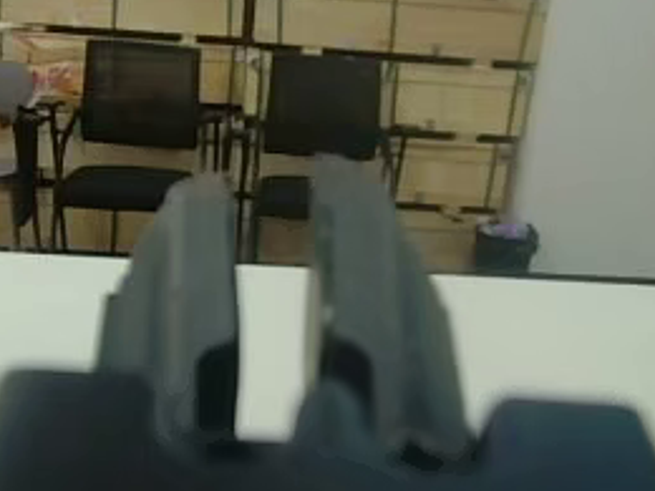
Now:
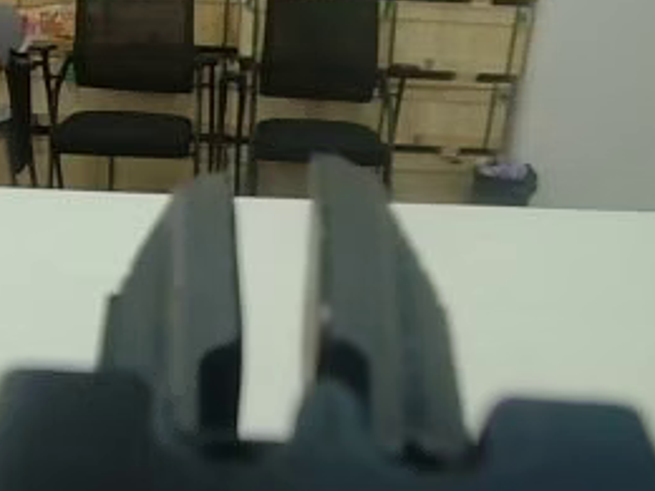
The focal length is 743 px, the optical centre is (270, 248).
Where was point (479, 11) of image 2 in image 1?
[480, 74]
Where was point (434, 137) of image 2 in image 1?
[435, 195]
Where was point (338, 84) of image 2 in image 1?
[340, 142]
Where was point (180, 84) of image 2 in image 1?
[184, 140]
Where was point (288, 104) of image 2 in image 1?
[290, 161]
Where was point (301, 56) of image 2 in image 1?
[303, 115]
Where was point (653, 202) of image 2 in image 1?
[654, 264]
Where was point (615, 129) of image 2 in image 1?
[615, 191]
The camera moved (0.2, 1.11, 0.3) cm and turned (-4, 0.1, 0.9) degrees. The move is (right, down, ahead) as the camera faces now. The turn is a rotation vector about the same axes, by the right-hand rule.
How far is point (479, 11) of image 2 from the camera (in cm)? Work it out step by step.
Same point in image 1: (480, 74)
Lens distortion: small
Corrected for the turn = (480, 74) rotated by (4, -0.1, -0.9) degrees = (479, 15)
Shift in y = 15 − 11 = 4 px, too small to triangulate
Depth by eye ≈ 238.6 cm
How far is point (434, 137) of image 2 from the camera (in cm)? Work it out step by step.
Same point in image 1: (435, 195)
Lens distortion: small
Corrected for the turn = (435, 195) rotated by (4, -0.1, -0.9) degrees = (434, 140)
Shift in y = 140 − 137 = 3 px, too small to triangulate
Depth by eye ≈ 249.0 cm
